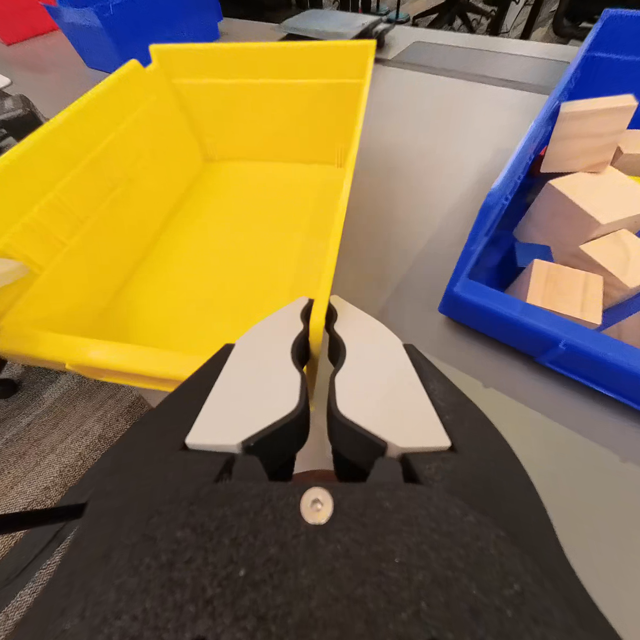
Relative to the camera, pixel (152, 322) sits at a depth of 22.2 centimetres.
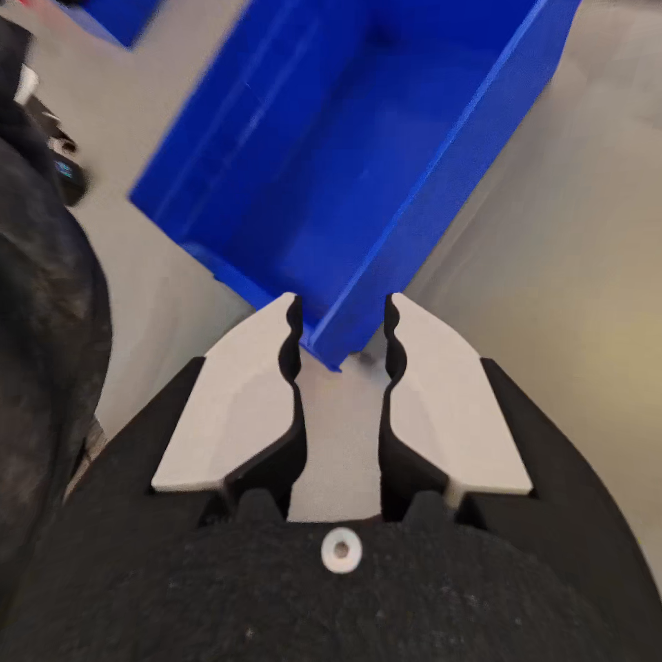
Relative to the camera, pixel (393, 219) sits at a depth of 16.4 centimetres.
